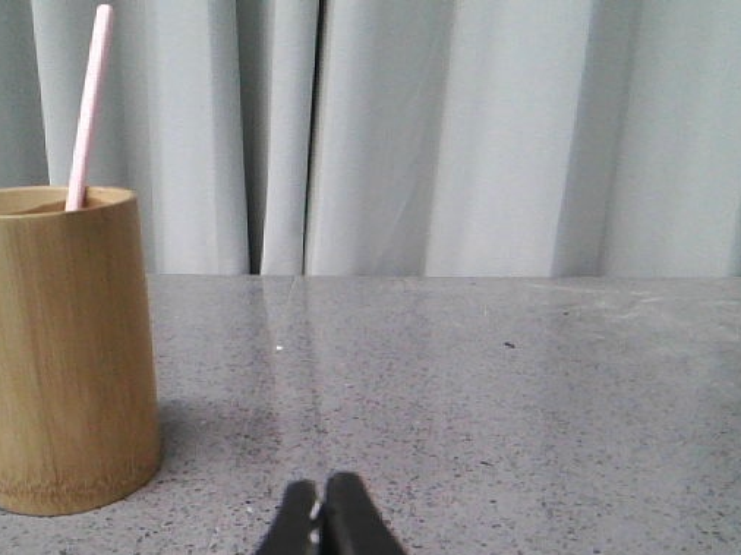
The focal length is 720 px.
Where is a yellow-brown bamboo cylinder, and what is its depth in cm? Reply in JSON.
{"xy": [46, 281], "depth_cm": 27.5}
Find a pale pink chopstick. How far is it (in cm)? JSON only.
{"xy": [100, 43], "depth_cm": 30.4}
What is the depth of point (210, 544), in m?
0.290
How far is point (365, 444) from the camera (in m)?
0.370
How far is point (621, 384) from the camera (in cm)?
44.3
